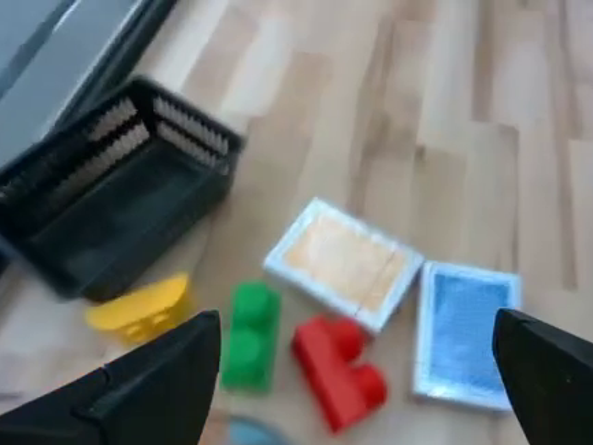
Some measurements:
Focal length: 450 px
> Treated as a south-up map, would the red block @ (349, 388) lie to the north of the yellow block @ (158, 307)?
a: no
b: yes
b
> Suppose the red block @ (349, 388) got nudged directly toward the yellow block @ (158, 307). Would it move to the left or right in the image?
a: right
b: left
b
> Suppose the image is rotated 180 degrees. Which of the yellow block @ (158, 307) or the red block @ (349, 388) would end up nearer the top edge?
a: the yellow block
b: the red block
b
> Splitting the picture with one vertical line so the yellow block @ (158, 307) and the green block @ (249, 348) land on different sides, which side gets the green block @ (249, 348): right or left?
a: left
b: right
b
